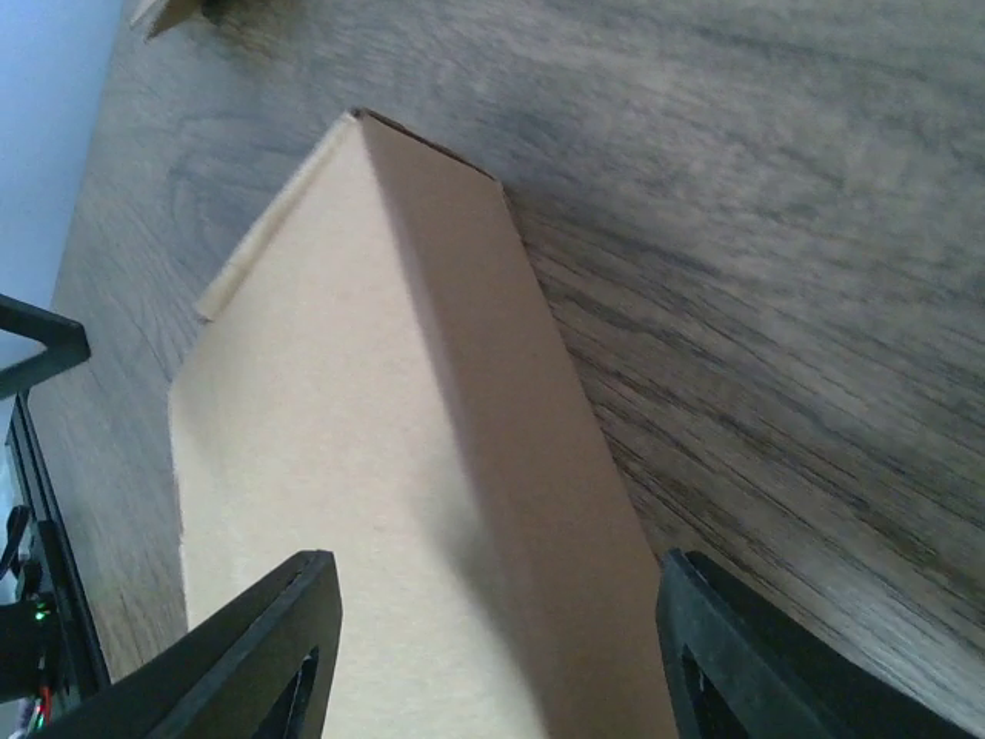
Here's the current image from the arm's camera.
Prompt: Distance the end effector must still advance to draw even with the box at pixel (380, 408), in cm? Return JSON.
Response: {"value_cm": 3.5}

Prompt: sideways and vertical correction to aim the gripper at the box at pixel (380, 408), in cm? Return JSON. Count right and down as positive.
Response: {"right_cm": -2.4, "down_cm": -1.3}

